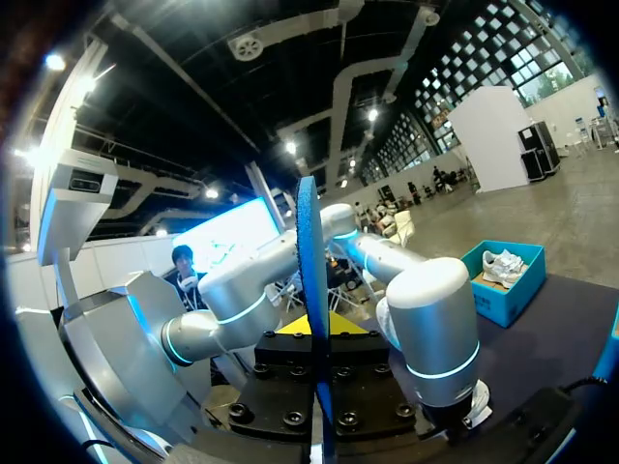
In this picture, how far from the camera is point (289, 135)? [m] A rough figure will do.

5.74 metres

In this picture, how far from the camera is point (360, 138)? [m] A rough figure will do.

7.01 metres

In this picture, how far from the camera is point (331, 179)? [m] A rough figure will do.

7.20 metres

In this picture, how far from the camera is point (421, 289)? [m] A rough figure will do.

0.17 metres

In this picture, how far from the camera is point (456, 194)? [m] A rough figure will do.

5.85 metres

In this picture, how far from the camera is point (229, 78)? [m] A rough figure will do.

3.22 metres

